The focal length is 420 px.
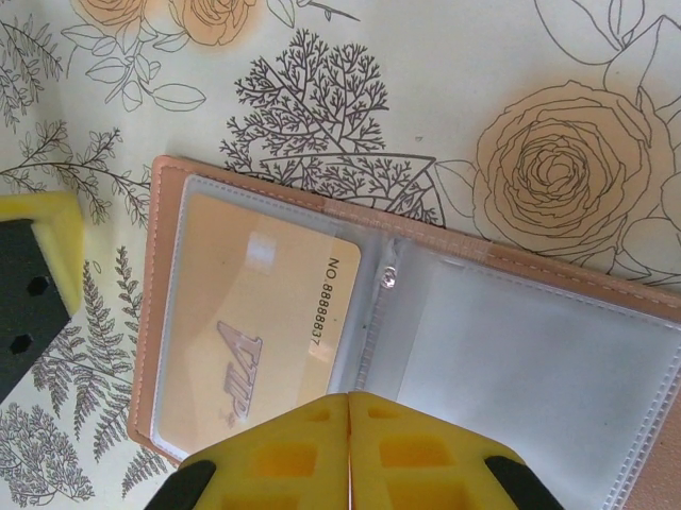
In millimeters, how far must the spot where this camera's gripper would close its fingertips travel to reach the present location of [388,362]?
26

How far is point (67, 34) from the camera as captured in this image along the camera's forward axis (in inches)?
5.55

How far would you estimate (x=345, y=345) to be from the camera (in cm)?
12.0

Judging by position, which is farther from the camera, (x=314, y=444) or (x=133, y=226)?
(x=133, y=226)

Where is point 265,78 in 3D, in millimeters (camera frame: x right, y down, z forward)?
(-22, -50, 117)

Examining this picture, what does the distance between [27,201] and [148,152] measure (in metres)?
0.038

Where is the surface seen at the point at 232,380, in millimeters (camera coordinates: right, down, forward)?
(-36, 41, 135)

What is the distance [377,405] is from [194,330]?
0.080 metres

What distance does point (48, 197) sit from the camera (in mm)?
133

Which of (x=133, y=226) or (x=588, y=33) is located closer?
(x=588, y=33)

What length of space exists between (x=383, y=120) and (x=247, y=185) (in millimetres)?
44

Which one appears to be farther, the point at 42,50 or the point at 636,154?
the point at 42,50

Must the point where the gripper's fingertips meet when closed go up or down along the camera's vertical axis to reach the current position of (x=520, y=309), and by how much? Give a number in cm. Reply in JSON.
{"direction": "up", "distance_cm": 2.2}

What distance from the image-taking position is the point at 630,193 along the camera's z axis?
9.0cm

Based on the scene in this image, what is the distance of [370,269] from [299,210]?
2.6 centimetres

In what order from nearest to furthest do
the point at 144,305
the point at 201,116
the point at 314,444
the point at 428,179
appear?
the point at 314,444, the point at 428,179, the point at 201,116, the point at 144,305

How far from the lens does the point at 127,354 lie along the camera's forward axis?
0.153 metres

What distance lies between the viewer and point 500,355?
105 mm

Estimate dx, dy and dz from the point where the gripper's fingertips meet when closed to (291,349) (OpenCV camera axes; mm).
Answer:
(-17, -7, 32)

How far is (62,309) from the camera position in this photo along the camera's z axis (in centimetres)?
12.8

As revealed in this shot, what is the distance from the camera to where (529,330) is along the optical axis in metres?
0.102

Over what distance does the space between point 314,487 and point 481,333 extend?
0.208 feet

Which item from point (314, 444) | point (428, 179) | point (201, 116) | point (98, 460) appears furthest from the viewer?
point (98, 460)

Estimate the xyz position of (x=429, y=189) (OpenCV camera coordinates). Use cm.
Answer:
(2.2, -1.6, 10.5)

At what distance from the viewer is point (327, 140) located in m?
0.113

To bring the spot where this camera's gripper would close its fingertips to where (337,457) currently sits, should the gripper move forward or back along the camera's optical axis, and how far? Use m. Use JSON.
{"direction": "back", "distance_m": 0.029}
